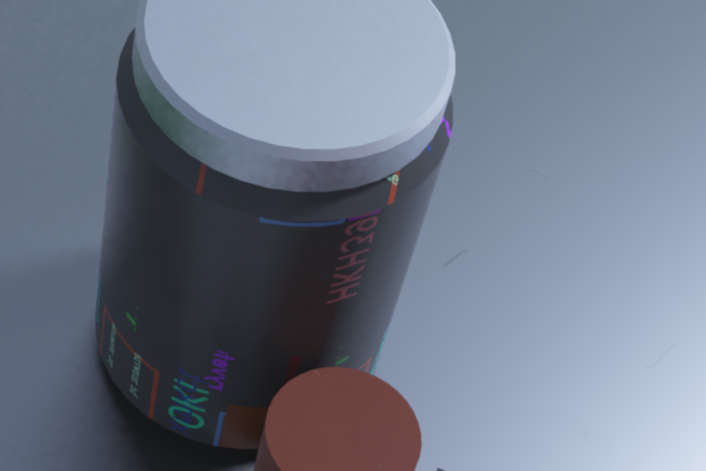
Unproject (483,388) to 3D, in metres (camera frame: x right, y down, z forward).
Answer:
(0.040, 0.047, 0.505)

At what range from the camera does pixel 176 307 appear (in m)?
0.427

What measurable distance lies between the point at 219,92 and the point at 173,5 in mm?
30

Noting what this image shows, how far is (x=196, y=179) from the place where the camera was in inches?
15.38

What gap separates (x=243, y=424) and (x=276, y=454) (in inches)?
1.59

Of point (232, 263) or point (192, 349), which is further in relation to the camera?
point (192, 349)

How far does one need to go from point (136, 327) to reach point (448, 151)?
161 millimetres

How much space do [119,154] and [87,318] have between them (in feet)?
0.318

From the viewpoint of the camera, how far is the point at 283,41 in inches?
15.72

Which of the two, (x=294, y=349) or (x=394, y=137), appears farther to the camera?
(x=294, y=349)

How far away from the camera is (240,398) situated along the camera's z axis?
45.0cm

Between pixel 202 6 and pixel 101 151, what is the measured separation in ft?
0.482

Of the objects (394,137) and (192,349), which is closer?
(394,137)

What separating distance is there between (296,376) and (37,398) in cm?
8.3

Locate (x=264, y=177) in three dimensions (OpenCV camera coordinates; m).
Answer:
(-0.021, -0.014, 0.384)

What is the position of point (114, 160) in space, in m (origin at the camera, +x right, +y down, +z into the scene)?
(-0.061, -0.019, 0.421)

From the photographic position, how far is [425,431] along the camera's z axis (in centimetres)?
49.2

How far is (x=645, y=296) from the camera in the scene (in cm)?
54.0

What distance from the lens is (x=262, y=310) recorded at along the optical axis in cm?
41.8

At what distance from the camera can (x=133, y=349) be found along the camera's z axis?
0.454m

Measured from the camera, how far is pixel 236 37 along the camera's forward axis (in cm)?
39.7
